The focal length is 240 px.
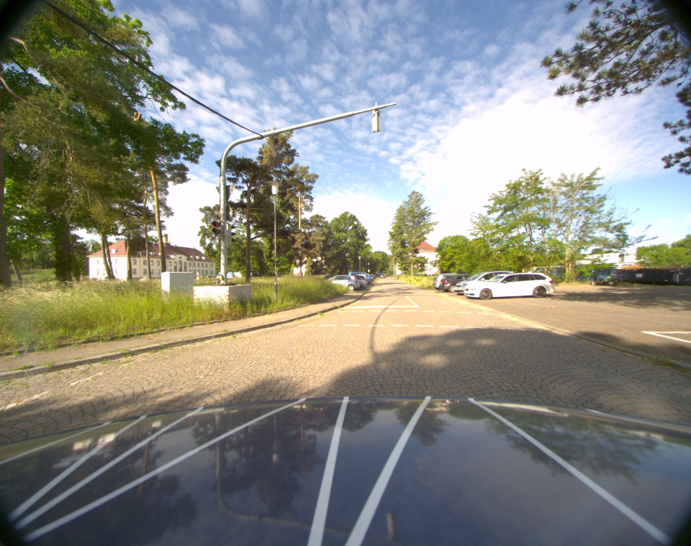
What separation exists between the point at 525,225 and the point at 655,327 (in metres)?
18.1

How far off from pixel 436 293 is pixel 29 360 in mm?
20419

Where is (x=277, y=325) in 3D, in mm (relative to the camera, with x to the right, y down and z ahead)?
(-2271, 1650, 7966)

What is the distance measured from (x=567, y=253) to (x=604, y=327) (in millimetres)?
20185

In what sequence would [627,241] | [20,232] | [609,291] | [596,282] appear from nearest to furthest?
[20,232]
[609,291]
[627,241]
[596,282]

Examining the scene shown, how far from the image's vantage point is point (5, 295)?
7.49m

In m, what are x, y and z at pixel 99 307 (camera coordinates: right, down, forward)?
(-6.84, 0.87, 6.70)

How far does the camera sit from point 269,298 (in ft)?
34.0

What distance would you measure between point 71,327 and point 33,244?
11665 mm

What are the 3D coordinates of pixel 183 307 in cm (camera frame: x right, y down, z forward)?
(-515, 99, 763)

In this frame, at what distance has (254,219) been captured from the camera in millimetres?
25141

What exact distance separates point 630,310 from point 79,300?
18264 mm

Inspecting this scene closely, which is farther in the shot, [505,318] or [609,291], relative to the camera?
[609,291]

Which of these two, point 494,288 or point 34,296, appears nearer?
point 34,296

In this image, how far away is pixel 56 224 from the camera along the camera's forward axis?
13207 mm

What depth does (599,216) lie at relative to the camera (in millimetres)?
20576

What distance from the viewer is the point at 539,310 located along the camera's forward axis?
1011 centimetres

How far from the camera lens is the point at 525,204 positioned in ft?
67.6

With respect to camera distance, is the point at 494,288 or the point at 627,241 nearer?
the point at 494,288

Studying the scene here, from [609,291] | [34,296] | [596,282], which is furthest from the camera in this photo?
[596,282]

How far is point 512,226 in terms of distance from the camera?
20.4m

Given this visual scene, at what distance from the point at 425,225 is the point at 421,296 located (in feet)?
222

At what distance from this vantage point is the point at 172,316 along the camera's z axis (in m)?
7.16
